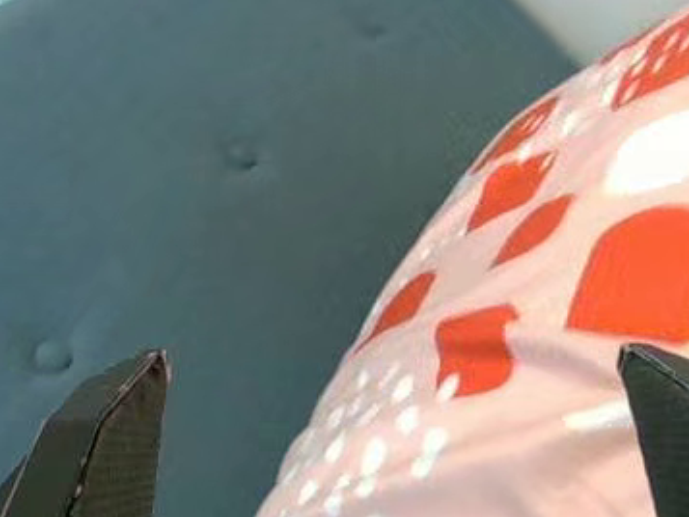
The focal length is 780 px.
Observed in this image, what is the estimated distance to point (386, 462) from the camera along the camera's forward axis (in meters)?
0.267

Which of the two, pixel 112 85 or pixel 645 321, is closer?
pixel 645 321

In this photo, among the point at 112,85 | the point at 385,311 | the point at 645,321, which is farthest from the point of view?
the point at 112,85

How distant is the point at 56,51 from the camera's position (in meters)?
0.559

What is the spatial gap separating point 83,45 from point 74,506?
556 millimetres

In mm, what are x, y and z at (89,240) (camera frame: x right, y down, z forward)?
(-169, -13, 514)

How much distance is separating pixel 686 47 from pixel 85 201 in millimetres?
374

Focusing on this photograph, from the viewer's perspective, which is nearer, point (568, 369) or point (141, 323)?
point (568, 369)

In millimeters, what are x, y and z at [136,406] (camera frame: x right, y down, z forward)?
(-26, 19, 99)

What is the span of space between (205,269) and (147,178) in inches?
3.07

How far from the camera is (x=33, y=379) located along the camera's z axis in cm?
46.0

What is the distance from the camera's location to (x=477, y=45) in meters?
0.857

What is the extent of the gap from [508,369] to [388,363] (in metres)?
0.073

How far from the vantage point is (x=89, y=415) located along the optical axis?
88mm

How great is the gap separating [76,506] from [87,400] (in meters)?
0.019

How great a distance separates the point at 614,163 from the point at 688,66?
0.077 meters

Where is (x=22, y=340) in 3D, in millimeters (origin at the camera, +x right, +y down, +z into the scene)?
(-194, 49, 466)

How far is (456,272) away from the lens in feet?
1.150

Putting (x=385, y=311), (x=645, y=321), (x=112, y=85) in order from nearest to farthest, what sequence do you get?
(x=645, y=321), (x=385, y=311), (x=112, y=85)

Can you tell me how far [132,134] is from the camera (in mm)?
565

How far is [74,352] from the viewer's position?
480mm

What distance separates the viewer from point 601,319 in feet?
0.802
